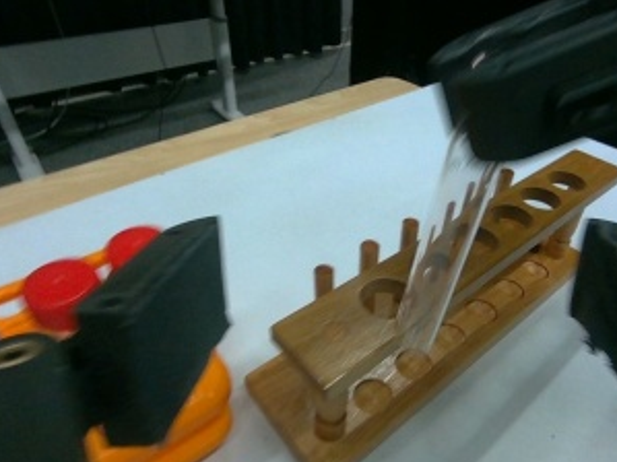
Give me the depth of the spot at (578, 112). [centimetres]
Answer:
Around 9.0 centimetres.
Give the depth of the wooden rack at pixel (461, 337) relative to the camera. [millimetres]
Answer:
251 millimetres from the camera.
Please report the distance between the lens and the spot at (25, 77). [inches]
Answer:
I'd say 57.9 inches.
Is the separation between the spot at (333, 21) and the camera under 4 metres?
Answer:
yes
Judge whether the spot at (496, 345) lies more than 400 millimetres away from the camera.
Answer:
no
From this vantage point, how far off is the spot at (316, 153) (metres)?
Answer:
Its depth is about 0.449 metres.
